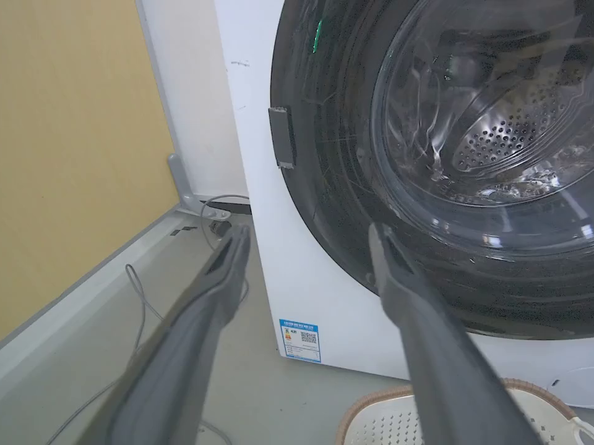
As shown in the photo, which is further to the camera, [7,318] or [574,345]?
[7,318]

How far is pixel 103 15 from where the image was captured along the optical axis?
0.708 metres

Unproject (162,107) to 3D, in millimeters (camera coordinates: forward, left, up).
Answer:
(923, 411, 351)

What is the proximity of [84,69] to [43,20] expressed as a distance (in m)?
0.117

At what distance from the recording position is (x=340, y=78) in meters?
0.270

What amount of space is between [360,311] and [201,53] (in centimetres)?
79.5

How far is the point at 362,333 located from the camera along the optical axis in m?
0.467

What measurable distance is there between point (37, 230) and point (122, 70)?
44.6cm

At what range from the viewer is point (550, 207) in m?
0.320

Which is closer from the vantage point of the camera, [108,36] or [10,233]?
[10,233]

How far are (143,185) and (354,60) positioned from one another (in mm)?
816

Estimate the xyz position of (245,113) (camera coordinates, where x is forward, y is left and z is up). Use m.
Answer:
(0.325, 0.056, 0.118)

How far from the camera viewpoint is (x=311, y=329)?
1.633 feet

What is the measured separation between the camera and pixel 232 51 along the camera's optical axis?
0.968 ft

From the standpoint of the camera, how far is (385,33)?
255 millimetres

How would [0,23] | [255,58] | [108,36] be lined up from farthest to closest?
[108,36] > [0,23] > [255,58]

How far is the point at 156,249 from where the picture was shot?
99.1 centimetres

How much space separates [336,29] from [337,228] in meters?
0.196

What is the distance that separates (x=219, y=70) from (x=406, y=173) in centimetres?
70.3

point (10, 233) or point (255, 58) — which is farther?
point (10, 233)

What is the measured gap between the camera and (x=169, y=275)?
868mm

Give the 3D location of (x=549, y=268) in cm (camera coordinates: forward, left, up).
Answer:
(30.4, -27.4, -5.1)

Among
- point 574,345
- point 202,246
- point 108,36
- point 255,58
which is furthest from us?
point 202,246
